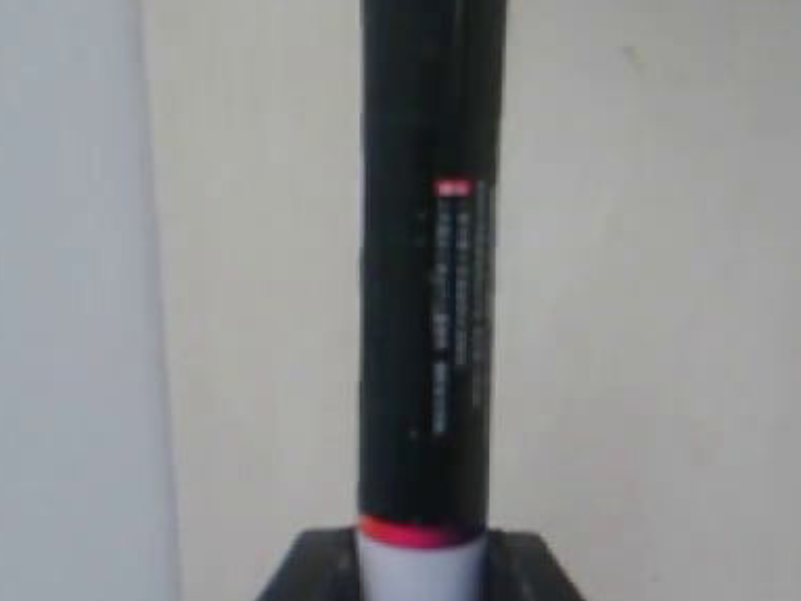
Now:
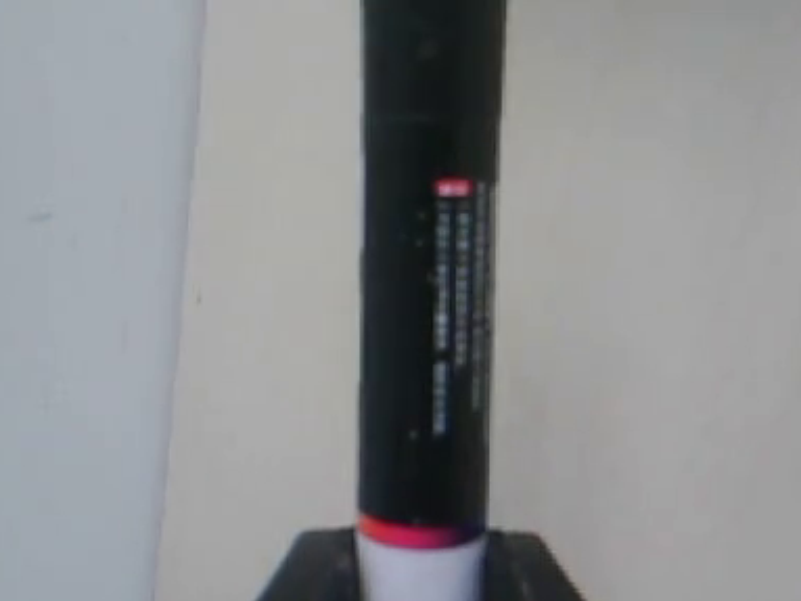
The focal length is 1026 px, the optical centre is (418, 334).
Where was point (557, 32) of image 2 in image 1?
out of view
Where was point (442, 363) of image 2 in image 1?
moved
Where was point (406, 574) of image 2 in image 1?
moved
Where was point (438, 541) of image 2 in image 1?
moved
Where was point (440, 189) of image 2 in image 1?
moved
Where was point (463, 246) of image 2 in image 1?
moved
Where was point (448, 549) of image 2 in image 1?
moved
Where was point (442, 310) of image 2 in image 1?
moved
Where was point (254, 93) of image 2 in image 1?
out of view
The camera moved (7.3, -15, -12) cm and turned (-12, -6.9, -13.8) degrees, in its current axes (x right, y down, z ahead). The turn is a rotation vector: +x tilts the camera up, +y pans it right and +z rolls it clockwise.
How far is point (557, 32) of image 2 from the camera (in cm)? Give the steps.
Same point in image 1: out of view, so can't triangulate
Depth by eye ≈ 17.0 cm
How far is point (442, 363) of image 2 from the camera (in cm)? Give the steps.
Same point in image 1: it moved, so can't triangulate
Depth by eye ≈ 9.7 cm
